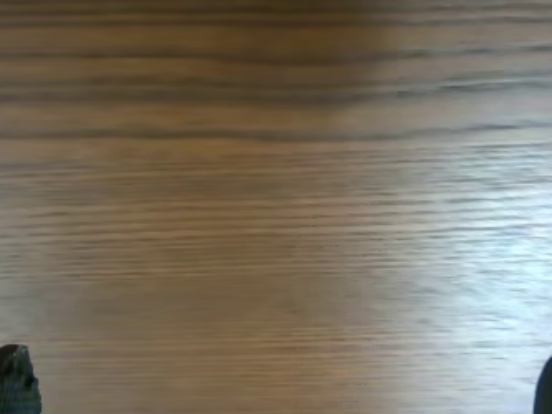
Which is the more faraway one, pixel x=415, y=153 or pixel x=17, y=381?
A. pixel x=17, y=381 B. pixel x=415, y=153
B. pixel x=415, y=153
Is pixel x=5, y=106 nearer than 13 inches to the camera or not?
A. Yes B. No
A. Yes
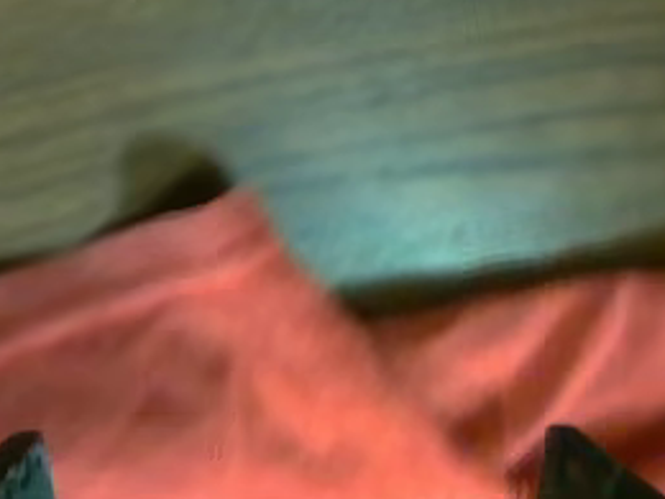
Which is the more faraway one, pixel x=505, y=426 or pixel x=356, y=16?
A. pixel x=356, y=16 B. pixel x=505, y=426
B. pixel x=505, y=426
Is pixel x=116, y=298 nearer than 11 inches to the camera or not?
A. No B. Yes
B. Yes
